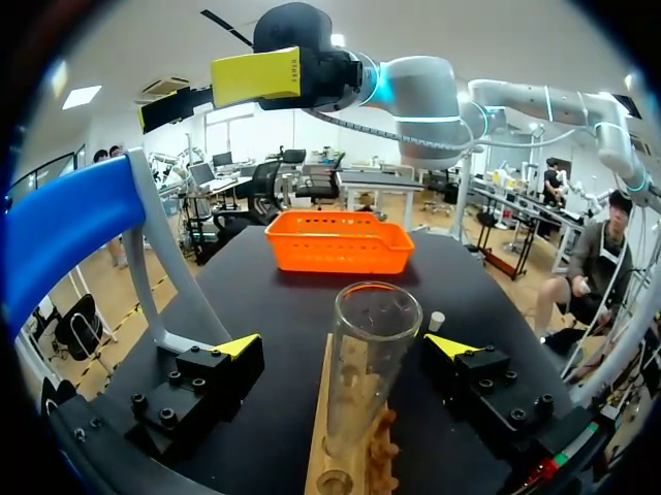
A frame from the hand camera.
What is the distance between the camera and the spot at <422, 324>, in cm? about 32.3 centimeters
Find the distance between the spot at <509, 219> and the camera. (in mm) about 3402 millimeters
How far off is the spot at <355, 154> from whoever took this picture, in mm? about 4663 millimeters
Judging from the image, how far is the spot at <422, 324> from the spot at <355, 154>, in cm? about 501.8 centimeters
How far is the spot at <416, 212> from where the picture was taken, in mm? about 3651 millimeters
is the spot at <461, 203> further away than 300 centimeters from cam no
